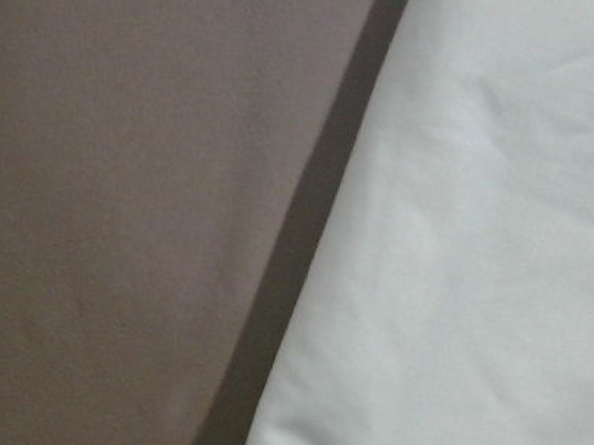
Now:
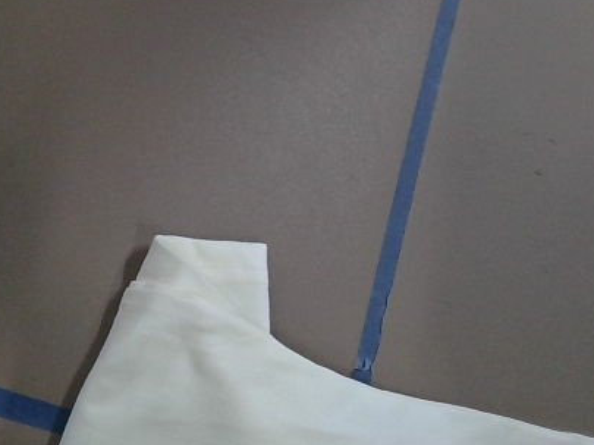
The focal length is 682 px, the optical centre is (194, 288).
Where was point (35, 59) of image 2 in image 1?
out of view
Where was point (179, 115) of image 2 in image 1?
out of view
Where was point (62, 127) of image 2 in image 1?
out of view
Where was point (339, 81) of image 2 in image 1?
out of view
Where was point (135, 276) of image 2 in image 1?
out of view
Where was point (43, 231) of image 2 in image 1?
out of view
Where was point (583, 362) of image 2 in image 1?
out of view
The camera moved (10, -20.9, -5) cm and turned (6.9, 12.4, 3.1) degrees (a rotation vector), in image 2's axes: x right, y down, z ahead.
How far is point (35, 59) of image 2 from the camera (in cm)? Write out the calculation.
Same point in image 1: out of view, so can't triangulate
Depth ≈ 27.3 cm
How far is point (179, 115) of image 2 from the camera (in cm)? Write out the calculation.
Same point in image 1: out of view, so can't triangulate
Depth ≈ 29.1 cm
